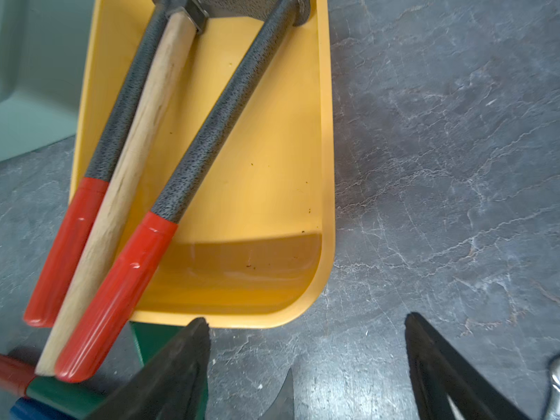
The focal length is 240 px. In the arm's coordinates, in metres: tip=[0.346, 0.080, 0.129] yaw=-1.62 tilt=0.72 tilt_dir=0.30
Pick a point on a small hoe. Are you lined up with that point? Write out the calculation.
Small hoe: pixel (214, 127)
Spot straight below the gripper: (345, 294)
Error right in the picture: about -0.095 m
Error up in the picture: about 0.127 m
Picture right, in the arm's axes = (cos(yaw), sin(yaw)) = (cos(-1.62), sin(-1.62)) = (-0.049, -0.999)
Picture up, in the arm's axes = (-sin(yaw), cos(yaw)) = (0.999, -0.049)
Move = error right * picture right + error up * picture up = -0.095 * (-0.049, -0.999) + 0.127 * (0.999, -0.049) = (0.132, 0.089) m
New position = tip + move = (0.346, 0.080) + (0.132, 0.089) = (0.478, 0.169) m
Length of the move = sqrt(0.132^2 + 0.089^2) = 0.159 m
Lined up (within 0.02 m)? 0.159 >= 0.02, so no
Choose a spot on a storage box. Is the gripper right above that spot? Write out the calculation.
Storage box: pixel (325, 145)
Spot straight below the gripper: (345, 294)
Error right in the picture: about -0.001 m
Error up in the picture: about 0.097 m
Picture right, in the arm's axes = (cos(yaw), sin(yaw)) = (cos(-1.62), sin(-1.62)) = (-0.049, -0.999)
Picture up, in the arm's axes = (-sin(yaw), cos(yaw)) = (0.999, -0.049)
Move = error right * picture right + error up * picture up = -0.001 * (-0.049, -0.999) + 0.097 * (0.999, -0.049) = (0.097, -0.004) m
New position = tip + move = (0.346, 0.080) + (0.097, -0.004) = (0.443, 0.076) m
Length of the move = sqrt(0.097^2 + (-0.004)^2) = 0.097 m
Lined up (within 0.02 m)? 0.097 >= 0.02, so no
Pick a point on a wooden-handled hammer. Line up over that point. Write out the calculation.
Wooden-handled hammer: pixel (138, 138)
Spot straight below the gripper: (345, 294)
Error right in the picture: about -0.180 m
Error up in the picture: about 0.129 m
Picture right, in the arm's axes = (cos(yaw), sin(yaw)) = (cos(-1.62), sin(-1.62)) = (-0.049, -0.999)
Picture up, in the arm's axes = (-sin(yaw), cos(yaw)) = (0.999, -0.049)
Move = error right * picture right + error up * picture up = -0.180 * (-0.049, -0.999) + 0.129 * (0.999, -0.049) = (0.138, 0.173) m
New position = tip + move = (0.346, 0.080) + (0.138, 0.173) = (0.484, 0.253) m
Length of the move = sqrt(0.138^2 + 0.173^2) = 0.221 m
Lined up before the move (within 0.02 m)? 0.221 >= 0.02, so no
